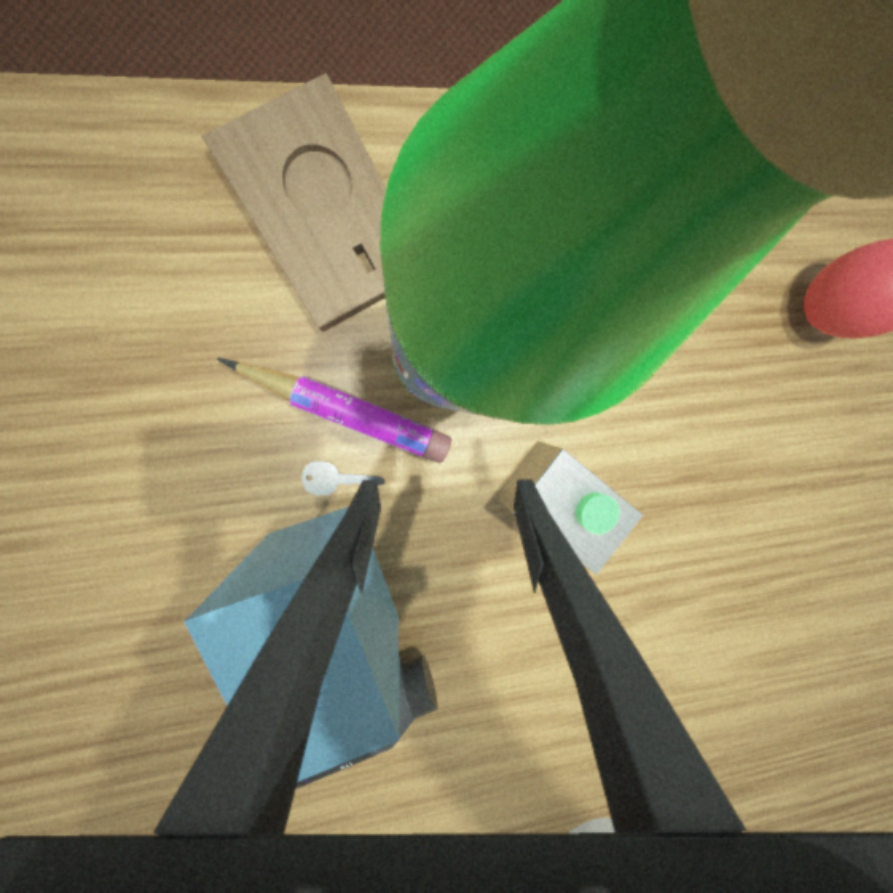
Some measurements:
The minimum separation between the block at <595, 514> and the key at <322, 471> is 73 millimetres.
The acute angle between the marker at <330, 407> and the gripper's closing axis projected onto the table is 23 degrees.
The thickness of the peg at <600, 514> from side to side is 23 millimetres.
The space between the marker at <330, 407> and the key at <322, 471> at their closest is 23 millimetres.
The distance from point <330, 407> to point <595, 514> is 160 millimetres.
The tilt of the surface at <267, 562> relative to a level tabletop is 90 degrees.
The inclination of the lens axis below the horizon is 78 degrees.
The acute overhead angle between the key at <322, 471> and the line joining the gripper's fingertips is 6 degrees.
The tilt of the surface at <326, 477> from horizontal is 0 degrees.
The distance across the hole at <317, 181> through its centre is 35 millimetres.
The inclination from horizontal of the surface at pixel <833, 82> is 90 degrees.
